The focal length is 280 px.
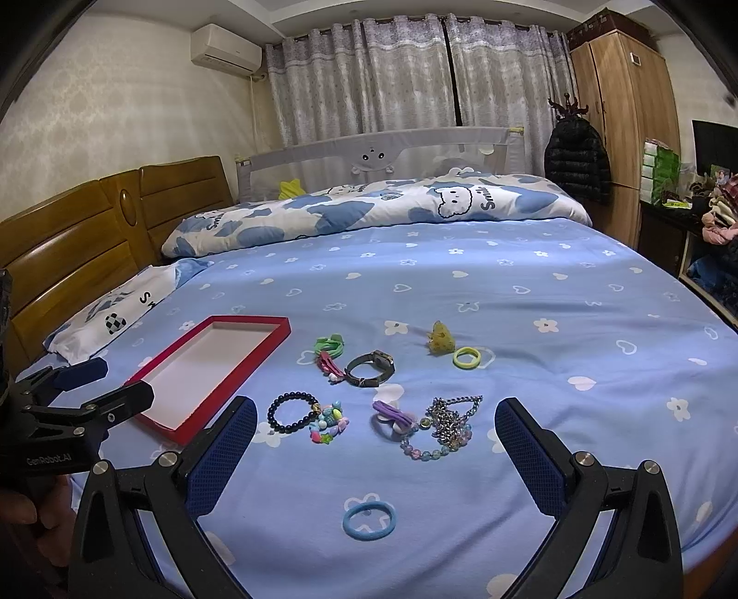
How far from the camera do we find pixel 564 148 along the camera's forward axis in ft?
5.241

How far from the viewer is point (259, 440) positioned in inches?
10.69

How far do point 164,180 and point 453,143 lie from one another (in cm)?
168.8

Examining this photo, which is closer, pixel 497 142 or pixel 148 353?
pixel 148 353

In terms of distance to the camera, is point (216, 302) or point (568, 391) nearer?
point (568, 391)

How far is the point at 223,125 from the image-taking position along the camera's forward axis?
1.593 meters

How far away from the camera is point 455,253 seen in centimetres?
73.9

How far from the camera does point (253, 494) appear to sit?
210mm

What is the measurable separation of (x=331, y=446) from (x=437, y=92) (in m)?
2.520

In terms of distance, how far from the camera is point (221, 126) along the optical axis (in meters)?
1.577

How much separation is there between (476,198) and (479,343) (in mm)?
882

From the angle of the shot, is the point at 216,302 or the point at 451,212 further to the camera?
the point at 451,212

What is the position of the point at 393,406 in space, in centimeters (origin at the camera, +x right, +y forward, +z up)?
(2.1, 30.6, -10.2)

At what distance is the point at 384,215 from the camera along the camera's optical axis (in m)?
1.080

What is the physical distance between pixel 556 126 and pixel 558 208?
136.9cm

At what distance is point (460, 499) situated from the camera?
19.0cm

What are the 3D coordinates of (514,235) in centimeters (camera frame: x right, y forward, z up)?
(46.8, 84.3, 26.5)
